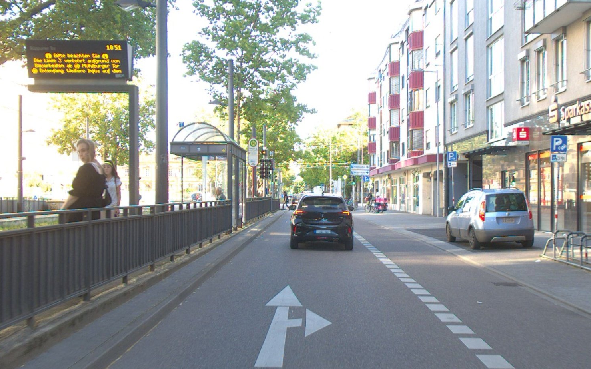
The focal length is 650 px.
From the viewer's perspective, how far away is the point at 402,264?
1358 cm

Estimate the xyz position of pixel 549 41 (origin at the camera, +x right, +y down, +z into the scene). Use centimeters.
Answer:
(928, -499, 2323)

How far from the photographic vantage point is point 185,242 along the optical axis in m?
12.3

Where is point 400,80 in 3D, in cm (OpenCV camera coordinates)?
(929, -877, 5657)

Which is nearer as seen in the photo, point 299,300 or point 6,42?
point 299,300

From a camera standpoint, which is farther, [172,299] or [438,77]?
[438,77]

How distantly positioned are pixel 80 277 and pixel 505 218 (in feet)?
41.7

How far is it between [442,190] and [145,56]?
24057mm

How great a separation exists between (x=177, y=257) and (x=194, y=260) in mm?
549

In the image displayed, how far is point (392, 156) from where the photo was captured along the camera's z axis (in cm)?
5762

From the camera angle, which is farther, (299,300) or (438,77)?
(438,77)

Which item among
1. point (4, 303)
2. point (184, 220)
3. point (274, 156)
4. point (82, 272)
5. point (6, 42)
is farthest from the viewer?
point (274, 156)

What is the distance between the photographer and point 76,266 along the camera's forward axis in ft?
22.1

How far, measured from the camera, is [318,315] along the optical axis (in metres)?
7.92

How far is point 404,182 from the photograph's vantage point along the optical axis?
53.8 meters

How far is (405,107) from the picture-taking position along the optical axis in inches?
2130

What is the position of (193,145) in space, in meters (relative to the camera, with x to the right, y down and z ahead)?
(-3.04, -1.11, 19.49)

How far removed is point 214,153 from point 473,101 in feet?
57.9

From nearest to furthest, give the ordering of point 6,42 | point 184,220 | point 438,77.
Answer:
point 184,220 < point 6,42 < point 438,77

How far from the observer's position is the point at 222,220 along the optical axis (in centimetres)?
1744

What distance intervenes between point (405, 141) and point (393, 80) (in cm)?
633

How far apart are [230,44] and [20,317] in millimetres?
20616

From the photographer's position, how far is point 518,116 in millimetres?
26457
